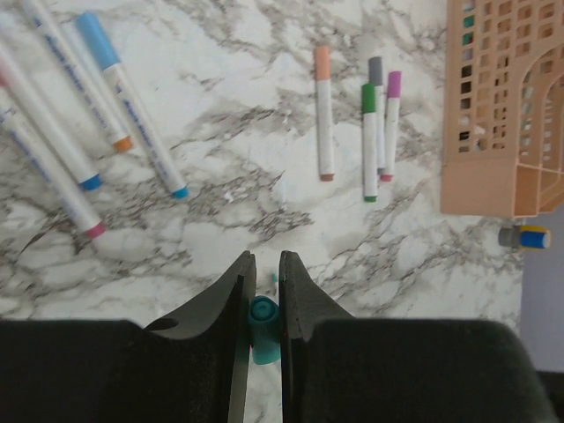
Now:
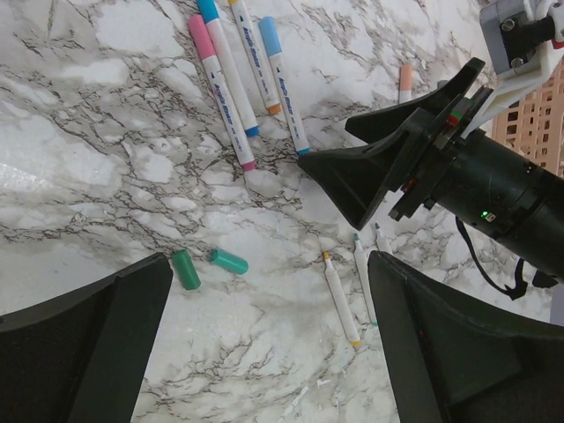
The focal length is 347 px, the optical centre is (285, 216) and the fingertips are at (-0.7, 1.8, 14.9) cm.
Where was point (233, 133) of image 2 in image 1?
[56, 194]
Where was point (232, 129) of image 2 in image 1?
[53, 189]
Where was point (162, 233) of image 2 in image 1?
out of view
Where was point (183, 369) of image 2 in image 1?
out of view
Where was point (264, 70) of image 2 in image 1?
[93, 93]
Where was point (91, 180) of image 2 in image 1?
out of view
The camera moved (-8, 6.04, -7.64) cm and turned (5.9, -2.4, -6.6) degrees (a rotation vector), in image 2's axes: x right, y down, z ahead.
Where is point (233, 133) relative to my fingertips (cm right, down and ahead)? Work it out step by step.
Same point in image 1: (56, 194)
Lens distortion: small
Corrected for the turn = (56, 194) rotated by (-5.9, 2.4, 6.6) degrees = (79, 205)
Parallax in x = 79 - 233 = -154 px
Pixels from centre = 79 - 285 = -206 px
Depth = (focal length * move right - pixels from centre * move ahead) / parallax = (347 * (-8) - (-206) * (-7.64)) / (-154) = (-2776 - 1573.84) / (-154) = -4349.84 / (-154) = 28.2 cm
Right of the camera = (x - centre x) * depth / focal length = (233 - 285) * 28.2 / 347 = -4.2 cm
Down from the camera = (y - centre y) * depth / focal length = (133 - 216) * 28.2 / 347 = -6.7 cm
Offset = (right, down, depth) - fingertips = (-4.2, -6.7, 28.2) - (-0.7, 1.8, 14.9) = (-3.5, -8.5, 13.3) cm
Is that point where the fingertips would close? no
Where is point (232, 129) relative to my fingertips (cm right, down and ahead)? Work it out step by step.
Same point in image 1: (53, 189)
Lens distortion: small
Corrected for the turn = (53, 189) rotated by (-5.9, 2.4, 6.6) degrees = (77, 200)
Parallax in x = 77 - 232 = -155 px
Pixels from centre = 77 - 285 = -208 px
Depth = (focal length * move right - pixels from centre * move ahead) / parallax = (347 * (-8) - (-208) * (-7.64)) / (-155) = (-2776 - 1589.12) / (-155) = -4365.12 / (-155) = 28.2 cm
Right of the camera = (x - centre x) * depth / focal length = (232 - 285) * 28.2 / 347 = -4.3 cm
Down from the camera = (y - centre y) * depth / focal length = (129 - 216) * 28.2 / 347 = -7.1 cm
Offset = (right, down, depth) - fingertips = (-4.3, -7.1, 28.2) - (-0.7, 1.8, 14.9) = (-3.6, -8.9, 13.3) cm
Is that point where the fingertips would close? no
